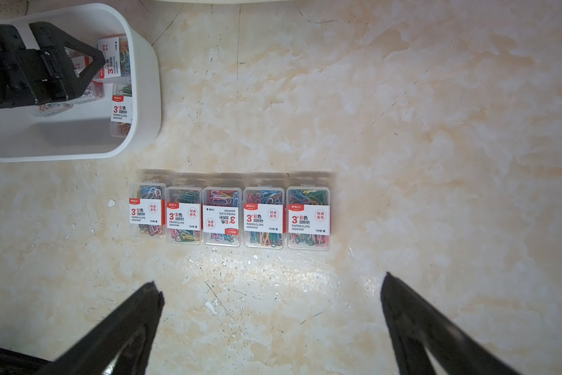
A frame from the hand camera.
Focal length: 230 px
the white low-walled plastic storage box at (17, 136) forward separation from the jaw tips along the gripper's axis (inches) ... 9.7
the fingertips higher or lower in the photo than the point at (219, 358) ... higher
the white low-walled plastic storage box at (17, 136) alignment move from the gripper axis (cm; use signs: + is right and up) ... [-37.1, -2.9]
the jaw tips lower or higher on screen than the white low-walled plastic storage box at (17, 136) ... lower
